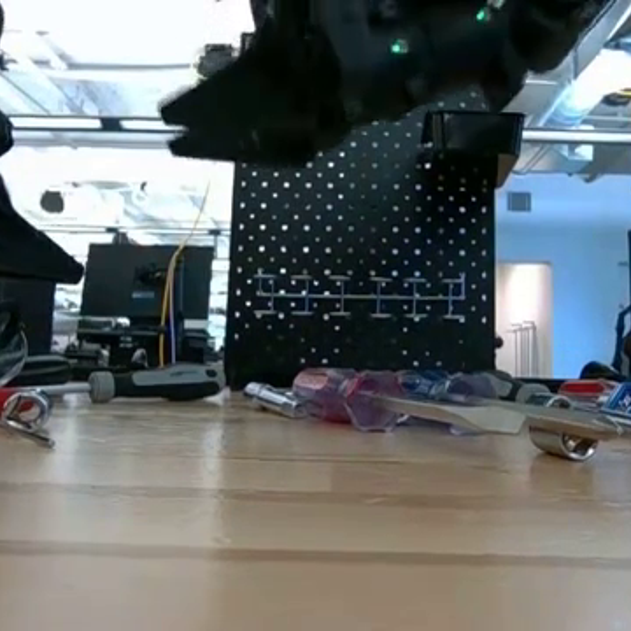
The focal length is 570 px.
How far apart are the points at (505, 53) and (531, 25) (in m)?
0.021
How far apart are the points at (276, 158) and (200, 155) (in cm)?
4.8
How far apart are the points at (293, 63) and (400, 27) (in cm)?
8.9
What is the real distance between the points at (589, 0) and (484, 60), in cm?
6.7
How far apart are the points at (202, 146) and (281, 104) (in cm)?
8.9
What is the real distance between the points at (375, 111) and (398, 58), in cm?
3.1
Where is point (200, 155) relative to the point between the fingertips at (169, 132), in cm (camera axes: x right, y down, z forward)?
1.0, 0.4, 3.3
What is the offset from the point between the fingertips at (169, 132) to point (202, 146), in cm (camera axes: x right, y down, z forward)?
1.1, -0.2, 3.3
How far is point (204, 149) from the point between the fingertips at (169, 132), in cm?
3.5
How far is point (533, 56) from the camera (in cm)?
37.1
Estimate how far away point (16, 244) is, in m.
0.375
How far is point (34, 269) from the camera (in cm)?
38.3
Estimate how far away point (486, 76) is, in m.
0.358
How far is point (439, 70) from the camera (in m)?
0.338
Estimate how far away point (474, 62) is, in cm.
34.4
